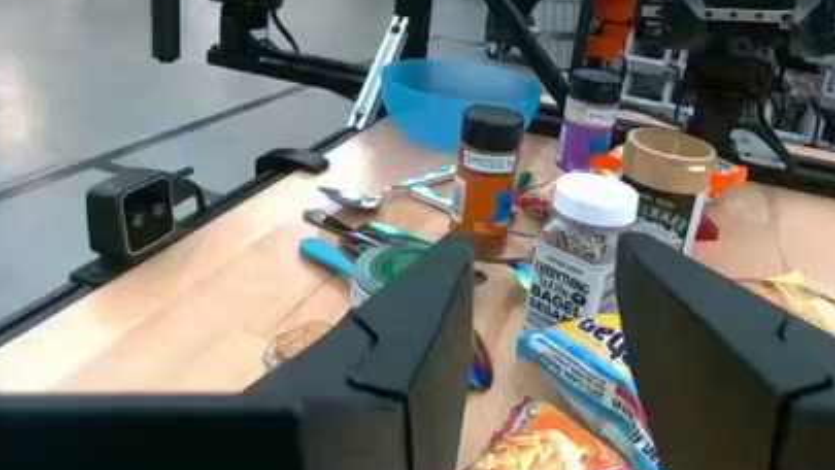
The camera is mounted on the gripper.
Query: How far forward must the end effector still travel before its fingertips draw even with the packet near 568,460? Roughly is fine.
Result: About 11 centimetres.
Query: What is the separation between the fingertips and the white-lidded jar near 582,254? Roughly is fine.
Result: About 25 centimetres.
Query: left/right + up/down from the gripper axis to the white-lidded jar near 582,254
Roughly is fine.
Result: Right: 4 centimetres; down: 12 centimetres.
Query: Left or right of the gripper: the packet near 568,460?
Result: Right.
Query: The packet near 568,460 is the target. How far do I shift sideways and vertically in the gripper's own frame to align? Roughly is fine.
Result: Right: 3 centimetres; down: 16 centimetres.
